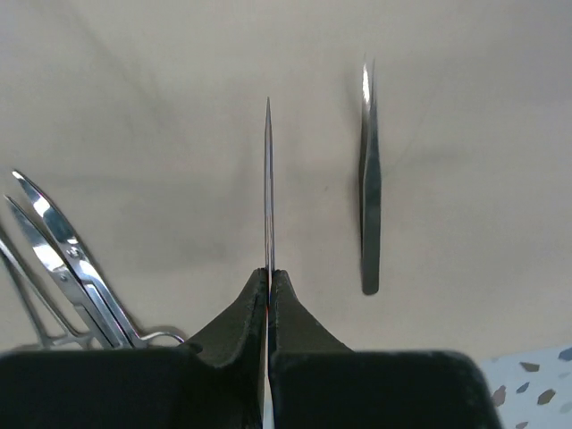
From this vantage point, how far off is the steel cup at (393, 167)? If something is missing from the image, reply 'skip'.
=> skip
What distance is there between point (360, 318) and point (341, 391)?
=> about 7.7 in
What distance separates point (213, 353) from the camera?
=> about 2.7 in
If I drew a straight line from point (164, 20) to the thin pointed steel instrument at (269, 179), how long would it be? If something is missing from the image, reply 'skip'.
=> about 3.3 in
